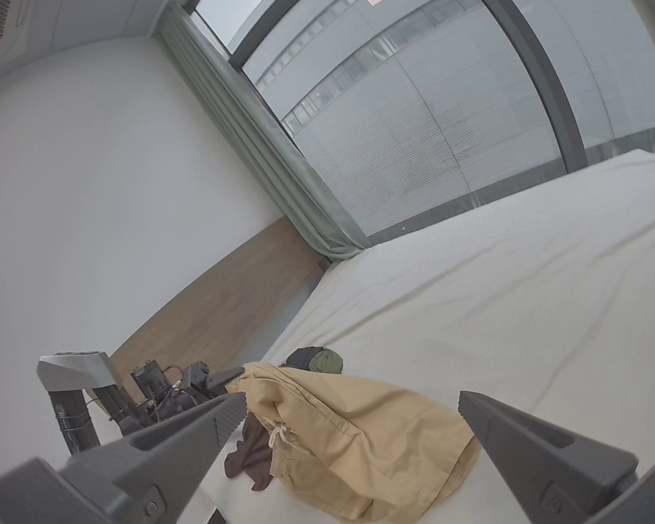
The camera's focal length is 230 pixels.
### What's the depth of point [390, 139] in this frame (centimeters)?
around 116.8 cm

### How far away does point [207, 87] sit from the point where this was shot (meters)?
around 1.252 m

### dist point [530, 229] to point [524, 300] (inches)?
around 13.6 in

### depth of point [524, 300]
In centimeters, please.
around 41.7 cm

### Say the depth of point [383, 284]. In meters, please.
around 0.925 m

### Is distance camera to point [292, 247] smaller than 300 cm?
yep

